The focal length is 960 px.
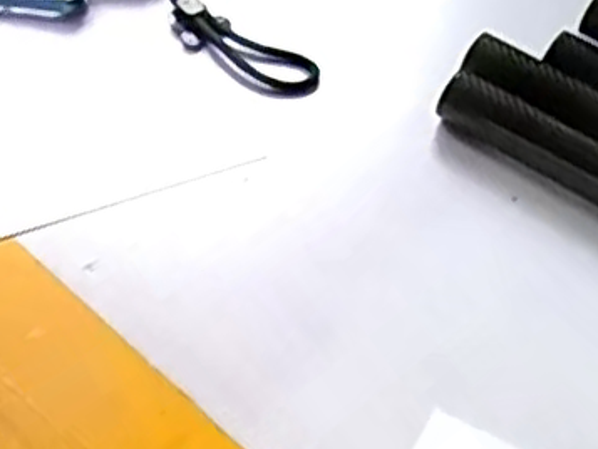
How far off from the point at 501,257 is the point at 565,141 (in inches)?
2.68

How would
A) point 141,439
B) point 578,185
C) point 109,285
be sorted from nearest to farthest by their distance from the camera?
point 141,439
point 109,285
point 578,185

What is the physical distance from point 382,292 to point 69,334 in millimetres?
117

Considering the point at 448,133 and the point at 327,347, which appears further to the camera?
the point at 448,133

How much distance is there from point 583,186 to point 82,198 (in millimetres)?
205

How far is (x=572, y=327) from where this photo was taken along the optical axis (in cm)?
35.8

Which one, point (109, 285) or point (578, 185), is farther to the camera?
point (578, 185)

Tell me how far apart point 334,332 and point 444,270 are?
0.167ft

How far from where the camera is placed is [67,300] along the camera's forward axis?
0.35m

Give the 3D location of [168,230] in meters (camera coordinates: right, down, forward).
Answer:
(-0.052, 0.002, 0.377)

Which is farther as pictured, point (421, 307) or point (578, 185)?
point (578, 185)

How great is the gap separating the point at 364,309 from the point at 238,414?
0.207 feet

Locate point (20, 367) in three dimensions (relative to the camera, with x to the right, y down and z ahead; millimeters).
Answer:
(-99, 51, 336)

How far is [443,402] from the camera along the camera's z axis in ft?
1.10

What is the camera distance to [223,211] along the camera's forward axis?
38.3 cm

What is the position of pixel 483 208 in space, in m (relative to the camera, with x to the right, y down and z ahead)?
(0.073, -0.006, 0.389)

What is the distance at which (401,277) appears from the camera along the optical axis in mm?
368

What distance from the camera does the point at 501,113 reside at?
413mm

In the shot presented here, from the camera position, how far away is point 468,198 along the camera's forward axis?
1.286 feet

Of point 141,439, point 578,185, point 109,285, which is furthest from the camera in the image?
point 578,185

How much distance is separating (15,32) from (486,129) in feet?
0.70

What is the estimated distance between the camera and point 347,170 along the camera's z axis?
0.40 metres

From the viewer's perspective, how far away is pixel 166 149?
398 millimetres
